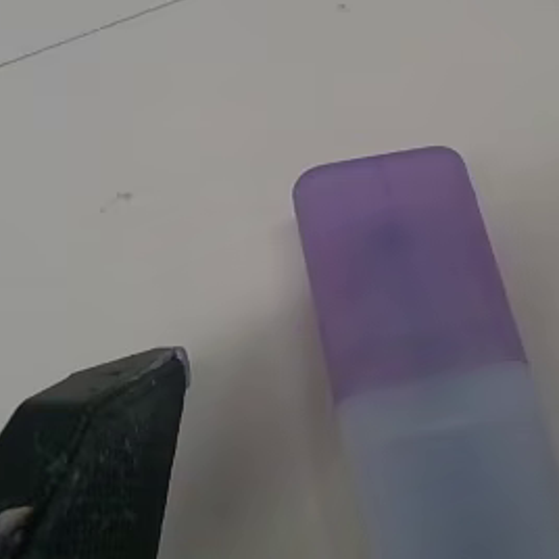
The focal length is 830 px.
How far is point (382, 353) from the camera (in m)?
0.107
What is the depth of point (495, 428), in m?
0.103
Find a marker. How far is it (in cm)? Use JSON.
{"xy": [409, 297], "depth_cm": 11.0}
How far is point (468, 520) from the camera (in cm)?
9.8
